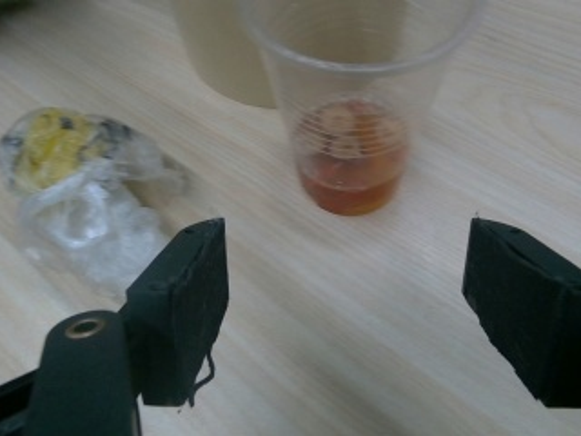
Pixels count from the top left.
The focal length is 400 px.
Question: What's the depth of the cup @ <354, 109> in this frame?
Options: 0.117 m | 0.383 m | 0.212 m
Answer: 0.117 m

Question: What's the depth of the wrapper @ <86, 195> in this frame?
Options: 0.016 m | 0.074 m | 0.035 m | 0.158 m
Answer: 0.158 m

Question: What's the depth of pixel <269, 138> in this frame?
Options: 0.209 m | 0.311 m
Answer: 0.209 m

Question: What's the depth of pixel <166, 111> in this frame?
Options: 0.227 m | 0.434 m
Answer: 0.227 m

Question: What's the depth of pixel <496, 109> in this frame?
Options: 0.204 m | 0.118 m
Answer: 0.204 m

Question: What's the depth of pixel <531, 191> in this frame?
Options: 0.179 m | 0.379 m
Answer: 0.179 m

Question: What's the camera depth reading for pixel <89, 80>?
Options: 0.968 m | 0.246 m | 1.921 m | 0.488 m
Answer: 0.246 m

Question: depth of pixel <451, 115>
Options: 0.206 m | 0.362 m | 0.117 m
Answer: 0.206 m

